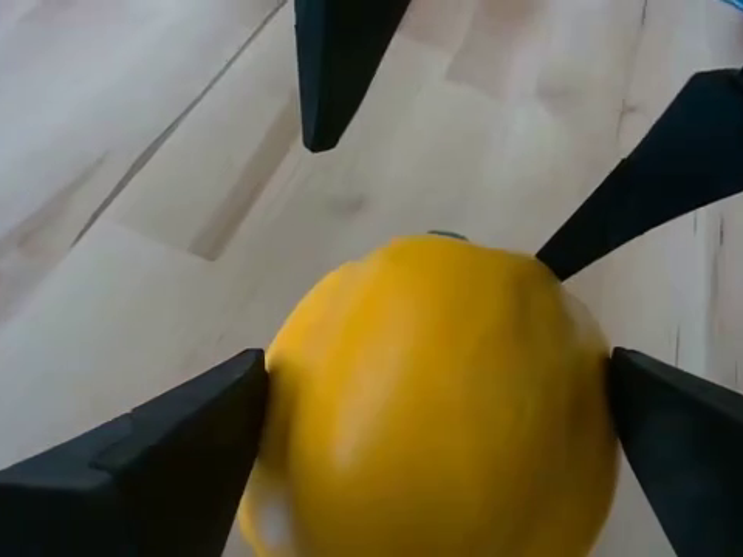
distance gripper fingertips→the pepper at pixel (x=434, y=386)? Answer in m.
About 0.026 meters
